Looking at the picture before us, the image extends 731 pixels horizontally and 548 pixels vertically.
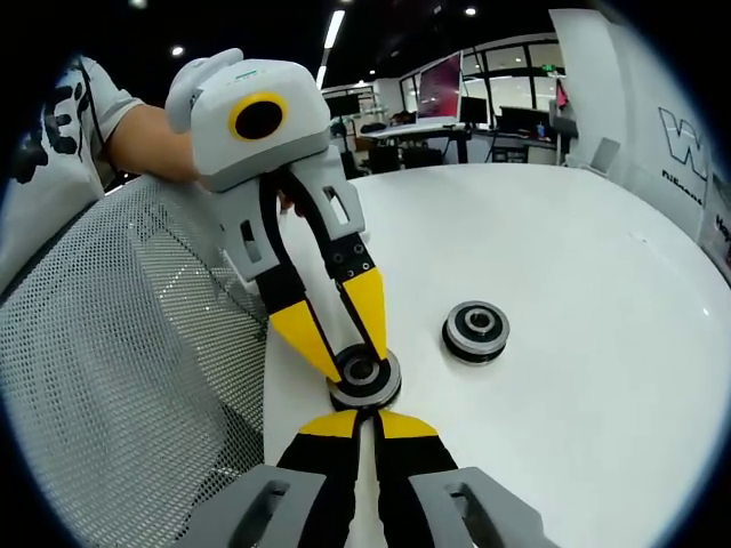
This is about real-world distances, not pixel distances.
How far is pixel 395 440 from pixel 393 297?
12.7 cm

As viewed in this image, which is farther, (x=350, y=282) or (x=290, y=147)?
(x=350, y=282)

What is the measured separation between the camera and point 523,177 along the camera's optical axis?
45.1 cm

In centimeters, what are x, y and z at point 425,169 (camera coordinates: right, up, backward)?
(14.5, 30.6, -53.7)

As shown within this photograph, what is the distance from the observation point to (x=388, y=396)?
0.115 m

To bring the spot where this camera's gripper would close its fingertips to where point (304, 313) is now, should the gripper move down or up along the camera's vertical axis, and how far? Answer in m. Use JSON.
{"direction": "up", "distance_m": 0.051}

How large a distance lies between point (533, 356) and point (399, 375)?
0.307 ft

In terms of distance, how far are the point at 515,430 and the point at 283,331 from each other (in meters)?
0.135

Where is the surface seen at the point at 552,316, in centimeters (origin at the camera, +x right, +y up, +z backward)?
(14.5, -2.0, -14.9)

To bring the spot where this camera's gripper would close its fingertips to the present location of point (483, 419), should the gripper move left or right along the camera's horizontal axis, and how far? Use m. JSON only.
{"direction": "right", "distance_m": 0.059}

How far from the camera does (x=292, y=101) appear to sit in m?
0.075

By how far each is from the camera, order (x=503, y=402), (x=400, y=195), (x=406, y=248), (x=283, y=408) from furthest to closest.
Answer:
1. (x=400, y=195)
2. (x=406, y=248)
3. (x=283, y=408)
4. (x=503, y=402)

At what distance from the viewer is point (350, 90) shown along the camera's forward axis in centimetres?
384.0

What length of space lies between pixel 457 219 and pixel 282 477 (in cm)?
31.6

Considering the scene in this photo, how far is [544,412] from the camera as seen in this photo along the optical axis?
9.9cm

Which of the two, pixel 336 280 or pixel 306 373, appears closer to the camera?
pixel 336 280

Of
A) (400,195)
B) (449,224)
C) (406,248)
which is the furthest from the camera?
(400,195)

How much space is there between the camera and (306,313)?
0.377 ft

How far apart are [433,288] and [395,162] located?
344.0cm

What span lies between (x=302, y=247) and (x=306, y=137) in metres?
0.212

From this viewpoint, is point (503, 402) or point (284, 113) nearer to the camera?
point (284, 113)

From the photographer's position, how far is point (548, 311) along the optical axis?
0.503 feet

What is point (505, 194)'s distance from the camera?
0.355 m

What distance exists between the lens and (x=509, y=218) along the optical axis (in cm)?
28.0

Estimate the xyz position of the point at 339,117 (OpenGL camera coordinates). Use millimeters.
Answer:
(-394, 2495, -2772)

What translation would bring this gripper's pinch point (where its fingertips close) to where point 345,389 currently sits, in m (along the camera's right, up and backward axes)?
(-0.016, 0.010, 0.005)

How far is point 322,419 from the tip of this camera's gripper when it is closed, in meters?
0.040
